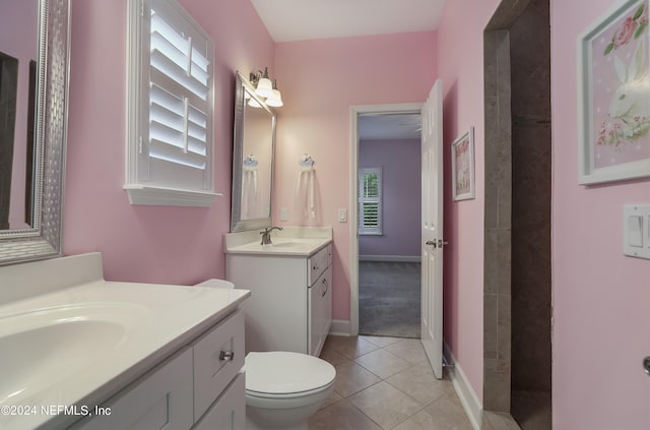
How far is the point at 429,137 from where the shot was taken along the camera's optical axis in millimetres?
2279

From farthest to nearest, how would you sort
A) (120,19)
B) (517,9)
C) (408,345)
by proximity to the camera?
(408,345)
(517,9)
(120,19)

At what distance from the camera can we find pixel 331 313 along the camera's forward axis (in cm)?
274

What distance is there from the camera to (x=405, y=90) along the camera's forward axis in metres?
2.71

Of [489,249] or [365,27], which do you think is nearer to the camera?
[489,249]

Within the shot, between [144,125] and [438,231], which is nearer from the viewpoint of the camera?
[144,125]

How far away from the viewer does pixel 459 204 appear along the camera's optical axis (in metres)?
1.97

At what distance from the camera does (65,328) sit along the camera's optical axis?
0.69 m

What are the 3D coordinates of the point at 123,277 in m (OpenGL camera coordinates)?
(-0.80, -0.25, -1.18)

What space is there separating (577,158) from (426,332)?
1852mm

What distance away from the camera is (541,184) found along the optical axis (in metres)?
1.73

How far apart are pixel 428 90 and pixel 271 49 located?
1518mm

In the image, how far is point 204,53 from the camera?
1675 millimetres

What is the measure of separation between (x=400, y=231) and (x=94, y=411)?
639 cm

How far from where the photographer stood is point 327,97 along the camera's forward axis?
280cm

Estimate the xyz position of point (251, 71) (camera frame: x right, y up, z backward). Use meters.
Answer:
(-0.59, 1.15, -2.38)

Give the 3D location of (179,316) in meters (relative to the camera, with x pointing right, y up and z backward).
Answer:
(-0.35, -0.24, -0.70)

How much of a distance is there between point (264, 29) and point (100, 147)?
2.13 meters

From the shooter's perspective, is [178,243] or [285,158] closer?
[178,243]

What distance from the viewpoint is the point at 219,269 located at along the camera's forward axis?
1.92 meters

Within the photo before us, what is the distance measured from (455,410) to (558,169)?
147 centimetres

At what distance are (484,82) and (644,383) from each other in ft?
4.53

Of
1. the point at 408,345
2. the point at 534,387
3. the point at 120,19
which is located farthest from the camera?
the point at 408,345
